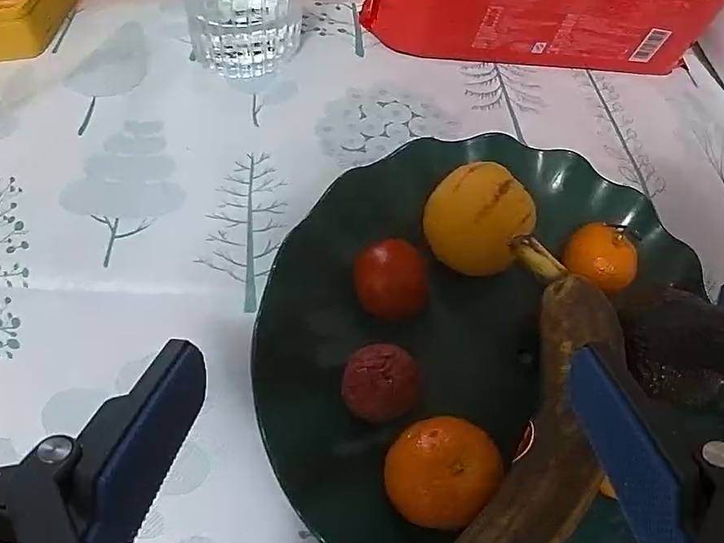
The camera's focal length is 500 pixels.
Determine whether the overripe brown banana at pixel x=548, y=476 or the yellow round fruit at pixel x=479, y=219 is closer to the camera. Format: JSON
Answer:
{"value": "overripe brown banana"}
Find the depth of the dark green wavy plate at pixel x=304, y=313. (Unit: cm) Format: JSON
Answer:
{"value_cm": 21.1}
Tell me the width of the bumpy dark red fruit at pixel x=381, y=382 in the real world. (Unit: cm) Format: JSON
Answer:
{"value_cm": 3.1}
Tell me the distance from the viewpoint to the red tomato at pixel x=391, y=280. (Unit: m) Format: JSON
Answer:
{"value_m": 0.213}
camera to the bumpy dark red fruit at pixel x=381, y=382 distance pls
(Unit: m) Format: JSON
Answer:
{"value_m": 0.188}
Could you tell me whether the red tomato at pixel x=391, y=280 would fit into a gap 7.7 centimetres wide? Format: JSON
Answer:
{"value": true}
